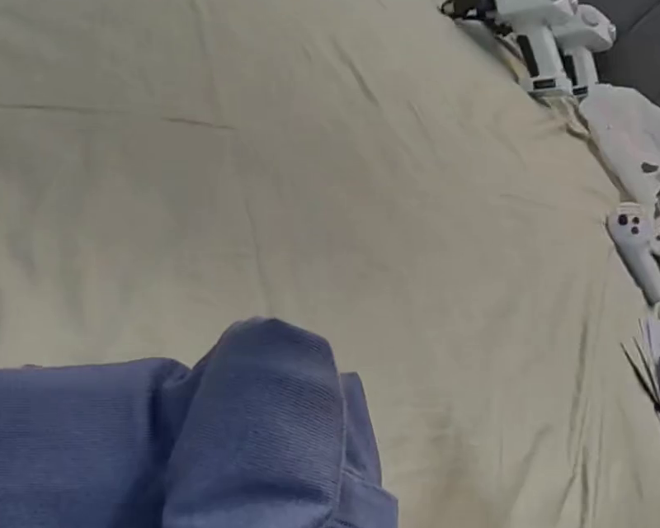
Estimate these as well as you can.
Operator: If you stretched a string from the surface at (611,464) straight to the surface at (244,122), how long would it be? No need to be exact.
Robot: They're about 39 centimetres apart.
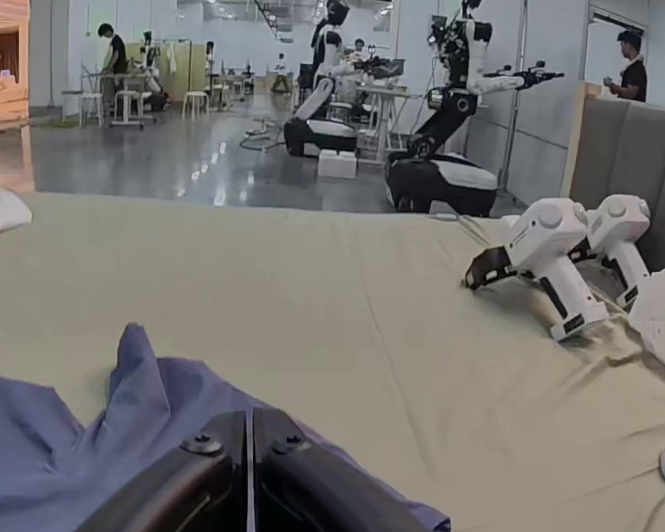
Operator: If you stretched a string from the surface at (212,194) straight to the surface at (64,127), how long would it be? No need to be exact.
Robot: They're about 372 centimetres apart.
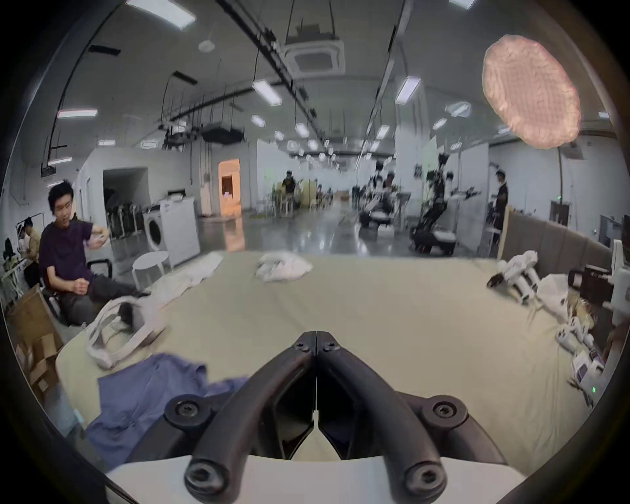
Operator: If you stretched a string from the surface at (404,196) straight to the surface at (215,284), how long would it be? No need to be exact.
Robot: They're about 421 centimetres apart.
